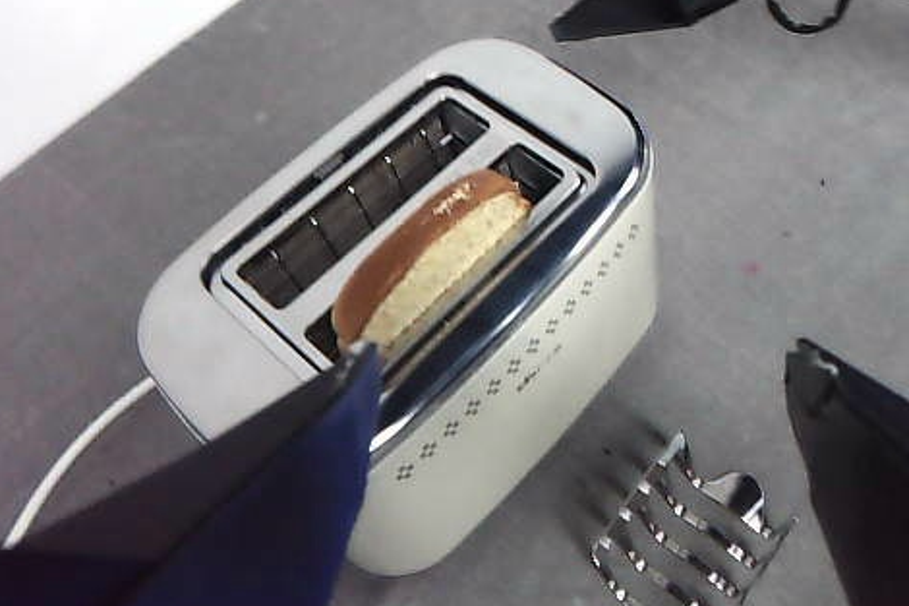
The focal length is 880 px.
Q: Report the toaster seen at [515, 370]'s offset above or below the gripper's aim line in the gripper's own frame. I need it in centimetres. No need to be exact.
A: It's 15 cm down.
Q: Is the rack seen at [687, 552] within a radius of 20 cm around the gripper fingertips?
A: Nope.
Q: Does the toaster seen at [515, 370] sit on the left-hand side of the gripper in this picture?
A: Yep.
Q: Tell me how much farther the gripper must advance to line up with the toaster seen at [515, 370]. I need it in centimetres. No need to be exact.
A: Still 25 cm.
